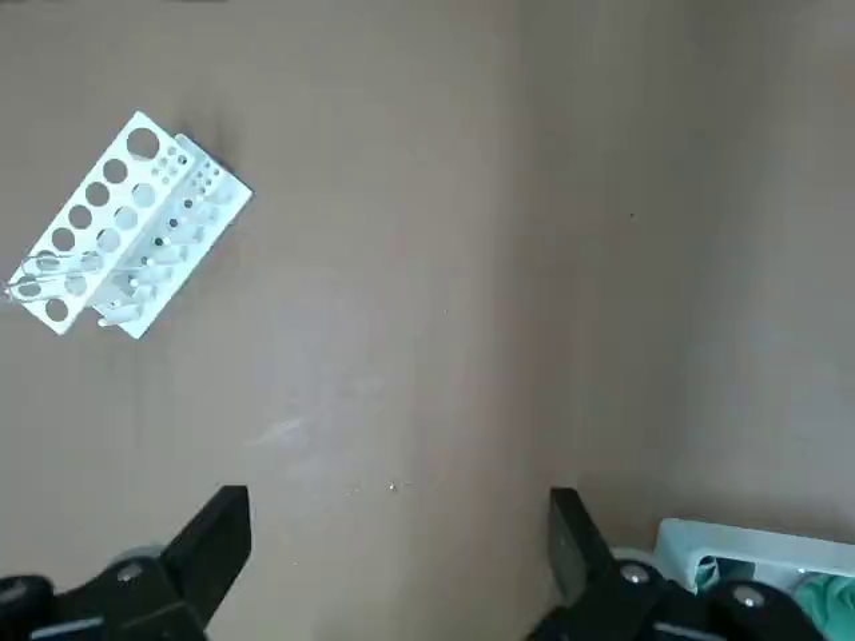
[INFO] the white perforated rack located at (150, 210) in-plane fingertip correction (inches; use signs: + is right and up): [-10.3, 4.7]
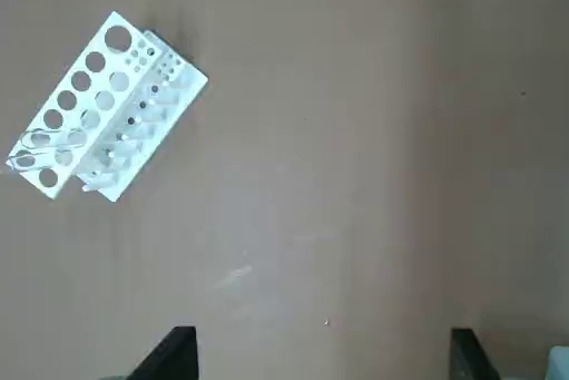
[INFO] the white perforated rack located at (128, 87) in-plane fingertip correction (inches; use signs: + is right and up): [-9.8, 5.1]
